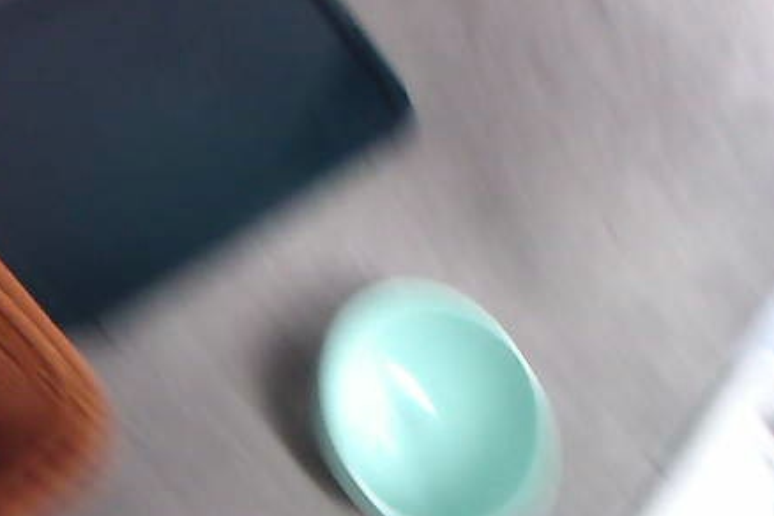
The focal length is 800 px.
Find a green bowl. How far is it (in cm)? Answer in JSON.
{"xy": [437, 432], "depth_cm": 43.7}
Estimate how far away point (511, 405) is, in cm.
42.9
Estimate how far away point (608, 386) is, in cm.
51.0
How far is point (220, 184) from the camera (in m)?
0.426
